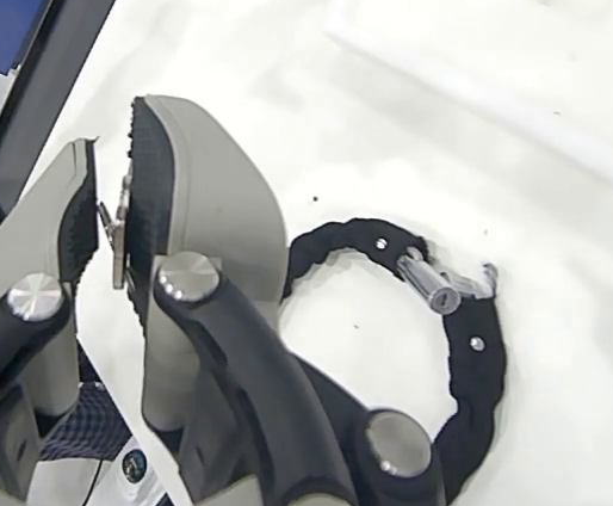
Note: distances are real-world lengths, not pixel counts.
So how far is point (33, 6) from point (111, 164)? Around 186.7 cm.
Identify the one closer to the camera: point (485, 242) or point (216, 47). Point (485, 242).
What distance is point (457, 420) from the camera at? Around 39.8 cm.
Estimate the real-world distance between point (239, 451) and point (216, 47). Around 60.1 cm.
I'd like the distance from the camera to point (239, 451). Around 8.0 cm.
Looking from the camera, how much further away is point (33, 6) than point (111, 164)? Around 138.7 cm.
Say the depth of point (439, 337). Around 43.1 cm.
